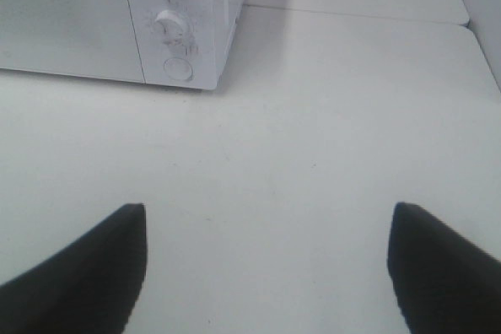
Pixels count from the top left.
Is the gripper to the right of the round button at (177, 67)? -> yes
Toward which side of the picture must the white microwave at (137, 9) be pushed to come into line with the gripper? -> right
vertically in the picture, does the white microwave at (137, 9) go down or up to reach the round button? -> down
